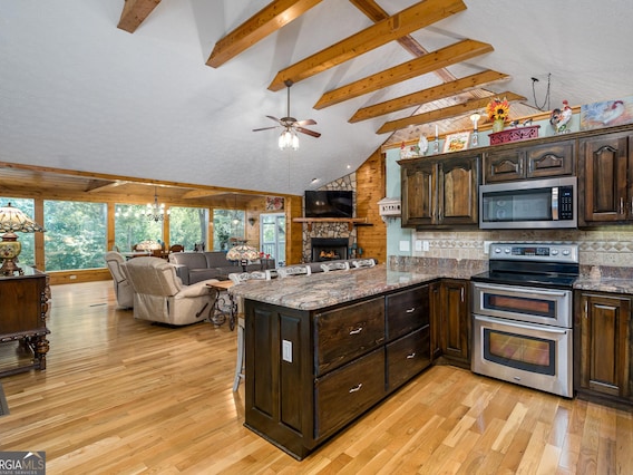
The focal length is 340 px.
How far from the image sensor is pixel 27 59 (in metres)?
3.69

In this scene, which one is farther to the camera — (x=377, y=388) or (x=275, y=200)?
(x=275, y=200)

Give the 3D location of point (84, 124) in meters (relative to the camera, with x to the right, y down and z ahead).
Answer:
(-3.23, -1.58, 4.83)

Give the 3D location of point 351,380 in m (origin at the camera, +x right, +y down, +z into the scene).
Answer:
(0.23, 0.91, 2.12)

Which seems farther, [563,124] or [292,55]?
[292,55]

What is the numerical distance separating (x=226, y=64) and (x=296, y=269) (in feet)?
10.1

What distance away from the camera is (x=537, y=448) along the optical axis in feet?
6.29

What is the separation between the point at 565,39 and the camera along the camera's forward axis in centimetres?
295

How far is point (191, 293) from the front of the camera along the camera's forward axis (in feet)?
15.8

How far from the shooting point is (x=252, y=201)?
1194 cm

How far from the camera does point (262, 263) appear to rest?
24.8 feet

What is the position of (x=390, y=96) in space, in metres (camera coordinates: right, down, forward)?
(1.50, -2.83, 6.67)

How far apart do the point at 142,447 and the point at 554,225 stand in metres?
3.35

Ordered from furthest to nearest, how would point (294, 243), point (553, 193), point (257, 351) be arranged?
point (294, 243) → point (553, 193) → point (257, 351)

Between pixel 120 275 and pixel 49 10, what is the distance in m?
3.97

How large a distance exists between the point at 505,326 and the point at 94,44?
16.2 feet

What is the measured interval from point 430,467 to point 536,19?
349cm

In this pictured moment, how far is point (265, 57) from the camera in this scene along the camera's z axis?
4.57m

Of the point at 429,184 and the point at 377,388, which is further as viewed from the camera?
the point at 429,184

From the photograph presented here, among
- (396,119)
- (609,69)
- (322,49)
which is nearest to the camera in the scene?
(609,69)

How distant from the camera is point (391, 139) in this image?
8640mm

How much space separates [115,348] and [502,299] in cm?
413

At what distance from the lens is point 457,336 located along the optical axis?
303 cm
